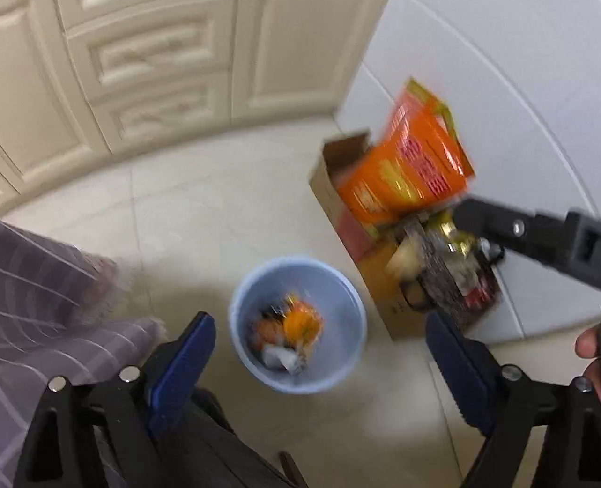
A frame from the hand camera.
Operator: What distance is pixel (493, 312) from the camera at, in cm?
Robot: approx. 62.7 cm
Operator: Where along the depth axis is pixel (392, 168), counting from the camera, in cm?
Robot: approx. 67.6 cm
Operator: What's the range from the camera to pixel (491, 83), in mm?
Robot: approx. 429 mm
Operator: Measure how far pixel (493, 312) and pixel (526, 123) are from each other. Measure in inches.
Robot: approx. 19.1 in
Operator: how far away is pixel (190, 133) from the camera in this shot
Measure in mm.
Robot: approx. 835 mm
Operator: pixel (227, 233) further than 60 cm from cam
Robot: yes
